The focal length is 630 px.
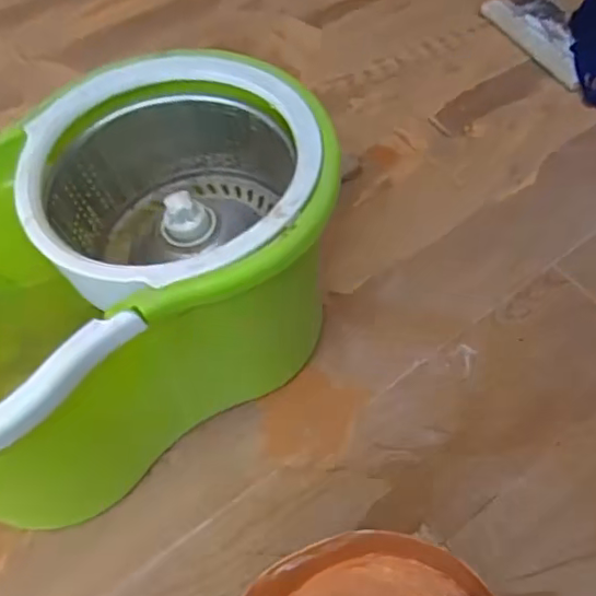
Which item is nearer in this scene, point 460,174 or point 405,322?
point 405,322

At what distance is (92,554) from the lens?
55.7 centimetres

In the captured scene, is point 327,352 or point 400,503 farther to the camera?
point 327,352

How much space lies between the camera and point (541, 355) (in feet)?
2.02

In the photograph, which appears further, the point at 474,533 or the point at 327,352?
the point at 327,352

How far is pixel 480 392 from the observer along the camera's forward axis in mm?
604

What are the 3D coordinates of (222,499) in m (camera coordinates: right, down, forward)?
(-0.070, 0.190, 0.583)

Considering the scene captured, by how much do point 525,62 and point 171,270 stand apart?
66.6 cm

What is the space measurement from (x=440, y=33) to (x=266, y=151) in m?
0.45

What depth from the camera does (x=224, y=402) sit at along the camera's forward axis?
24.70 inches

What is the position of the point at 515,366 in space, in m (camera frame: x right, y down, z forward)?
(0.222, 0.070, 0.613)

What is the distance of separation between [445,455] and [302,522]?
148mm

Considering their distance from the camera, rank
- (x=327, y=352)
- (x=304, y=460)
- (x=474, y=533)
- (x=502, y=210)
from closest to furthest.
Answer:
(x=474, y=533) < (x=304, y=460) < (x=327, y=352) < (x=502, y=210)

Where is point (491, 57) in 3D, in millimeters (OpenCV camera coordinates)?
(272, -332, 890)

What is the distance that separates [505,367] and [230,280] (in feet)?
1.05

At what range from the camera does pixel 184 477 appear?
592 millimetres

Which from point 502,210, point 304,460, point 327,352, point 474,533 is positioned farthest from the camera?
point 502,210

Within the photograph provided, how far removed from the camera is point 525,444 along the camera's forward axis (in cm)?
56.6

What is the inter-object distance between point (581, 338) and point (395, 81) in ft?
1.49

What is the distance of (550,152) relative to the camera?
779mm

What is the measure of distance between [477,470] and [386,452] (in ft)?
0.29

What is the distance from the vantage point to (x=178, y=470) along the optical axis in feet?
1.95

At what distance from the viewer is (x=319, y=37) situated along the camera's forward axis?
3.095 ft
